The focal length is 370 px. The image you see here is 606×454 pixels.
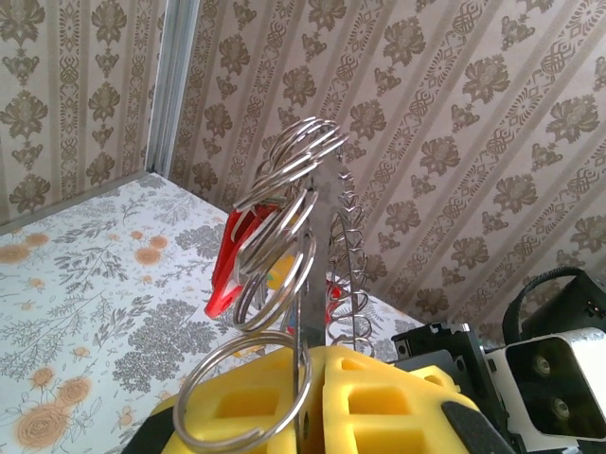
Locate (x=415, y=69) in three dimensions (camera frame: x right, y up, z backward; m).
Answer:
(0.178, 0.259, -0.600)

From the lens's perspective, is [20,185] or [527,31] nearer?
[527,31]

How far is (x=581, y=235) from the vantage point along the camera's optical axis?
612 mm

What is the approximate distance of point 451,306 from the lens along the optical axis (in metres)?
0.751

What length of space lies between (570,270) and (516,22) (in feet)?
1.457

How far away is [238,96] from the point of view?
0.730 m

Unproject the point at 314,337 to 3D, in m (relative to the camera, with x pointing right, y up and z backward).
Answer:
(0.002, -0.024, -0.080)

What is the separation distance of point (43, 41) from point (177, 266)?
0.373m

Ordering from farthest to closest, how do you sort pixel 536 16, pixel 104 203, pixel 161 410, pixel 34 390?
1. pixel 104 203
2. pixel 536 16
3. pixel 34 390
4. pixel 161 410

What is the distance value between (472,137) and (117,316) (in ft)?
2.005

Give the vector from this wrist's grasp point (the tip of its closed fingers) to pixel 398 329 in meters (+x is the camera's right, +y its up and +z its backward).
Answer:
(0.170, -0.156, -0.593)

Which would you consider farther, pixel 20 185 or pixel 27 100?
pixel 20 185

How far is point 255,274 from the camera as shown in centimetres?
8.4

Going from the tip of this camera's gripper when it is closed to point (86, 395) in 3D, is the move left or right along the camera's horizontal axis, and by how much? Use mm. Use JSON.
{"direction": "left", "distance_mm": 250}

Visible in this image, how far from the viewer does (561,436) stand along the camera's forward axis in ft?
0.543

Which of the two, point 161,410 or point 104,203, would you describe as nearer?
point 161,410

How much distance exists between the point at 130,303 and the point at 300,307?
527 mm

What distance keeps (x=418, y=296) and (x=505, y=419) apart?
583mm

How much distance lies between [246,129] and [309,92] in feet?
0.509

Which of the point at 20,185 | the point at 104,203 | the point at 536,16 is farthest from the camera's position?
the point at 104,203

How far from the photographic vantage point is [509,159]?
605 millimetres

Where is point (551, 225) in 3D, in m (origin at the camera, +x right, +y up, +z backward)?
(0.418, 0.003, -0.623)

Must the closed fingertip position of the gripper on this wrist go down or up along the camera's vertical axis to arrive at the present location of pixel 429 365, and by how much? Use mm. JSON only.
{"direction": "down", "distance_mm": 39}

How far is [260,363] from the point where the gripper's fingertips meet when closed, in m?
0.019

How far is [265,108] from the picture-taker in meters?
0.719

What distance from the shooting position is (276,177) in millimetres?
88

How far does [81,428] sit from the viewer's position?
1.270 ft
